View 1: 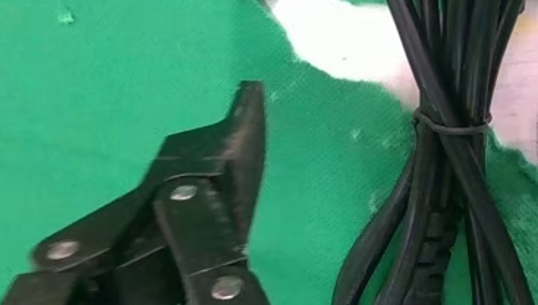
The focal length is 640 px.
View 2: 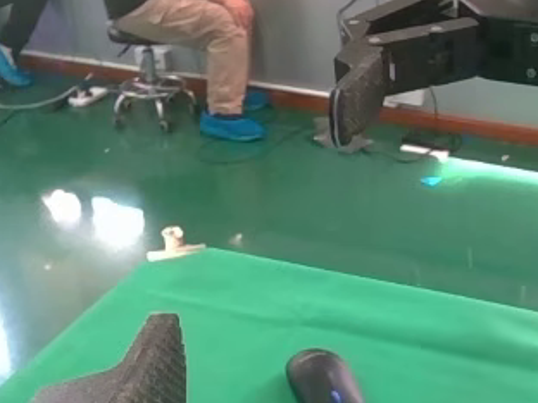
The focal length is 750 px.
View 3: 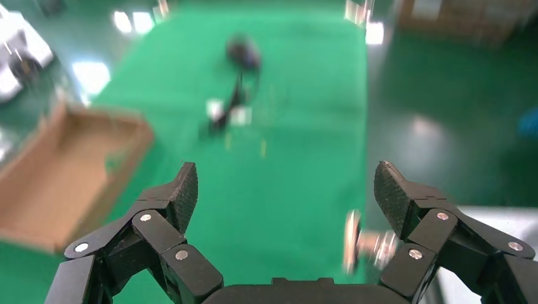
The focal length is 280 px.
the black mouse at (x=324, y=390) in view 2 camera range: 71.8 cm
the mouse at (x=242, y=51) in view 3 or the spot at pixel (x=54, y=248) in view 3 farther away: the mouse at (x=242, y=51) in view 3
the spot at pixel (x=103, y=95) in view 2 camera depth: 388.4 cm
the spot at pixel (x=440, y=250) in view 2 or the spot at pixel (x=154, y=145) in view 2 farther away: the spot at pixel (x=154, y=145) in view 2
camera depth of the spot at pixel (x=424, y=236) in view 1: 16.5 cm
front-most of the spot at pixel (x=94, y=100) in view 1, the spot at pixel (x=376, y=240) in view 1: the spot at pixel (x=376, y=240) in view 1
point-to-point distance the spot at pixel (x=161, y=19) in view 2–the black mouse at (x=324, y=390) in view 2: 277.1 cm
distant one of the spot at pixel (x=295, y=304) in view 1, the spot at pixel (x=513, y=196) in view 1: the spot at pixel (x=295, y=304) in view 1
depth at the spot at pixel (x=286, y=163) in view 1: 21.0 cm
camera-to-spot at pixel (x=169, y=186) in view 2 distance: 298.8 cm
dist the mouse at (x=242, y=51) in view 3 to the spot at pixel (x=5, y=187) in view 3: 50.4 cm
